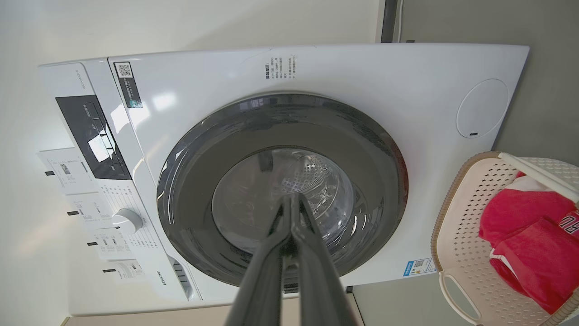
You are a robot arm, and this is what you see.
### How big is the depth gap between point (503, 106) and point (326, 103) in cm? Format: JSON
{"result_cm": 5.7}

### What's the camera depth reading for point (126, 138) in cm? Format: JSON
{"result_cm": 38.1}

### For the log: distance between point (260, 120) and point (215, 151) in cm? Format: JSON
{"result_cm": 9.1}

### Along the viewing direction, how far away is point (401, 111) in cm? Format: JSON
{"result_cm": 37.0}

